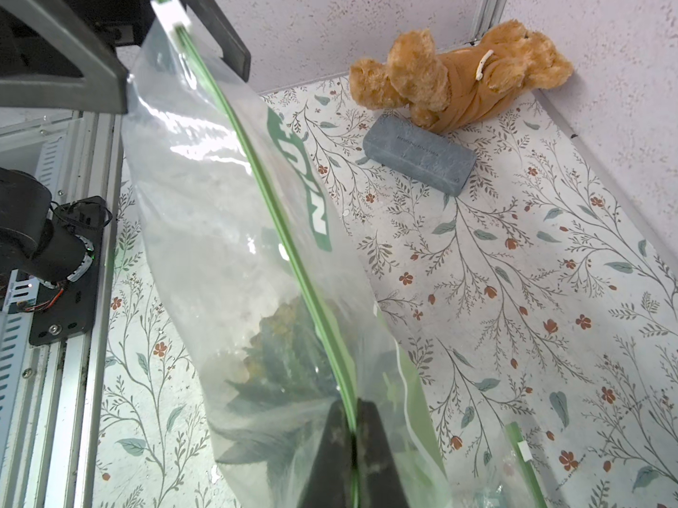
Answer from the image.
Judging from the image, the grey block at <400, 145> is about 163 mm long.
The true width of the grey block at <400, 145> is 72 mm.
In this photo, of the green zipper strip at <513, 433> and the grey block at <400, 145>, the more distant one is the grey block.
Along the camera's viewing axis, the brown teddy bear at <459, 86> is 439 mm out.
